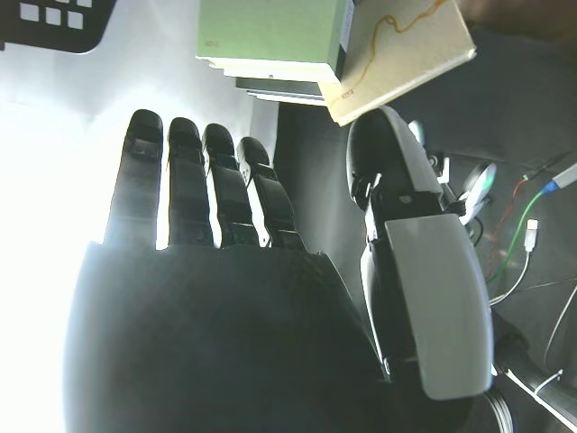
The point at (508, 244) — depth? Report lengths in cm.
78.7
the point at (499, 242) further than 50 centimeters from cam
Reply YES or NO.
YES
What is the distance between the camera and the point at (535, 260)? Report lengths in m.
0.779
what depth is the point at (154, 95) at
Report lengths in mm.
464
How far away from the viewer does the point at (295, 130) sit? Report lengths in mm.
831
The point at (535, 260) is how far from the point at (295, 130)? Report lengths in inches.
28.8
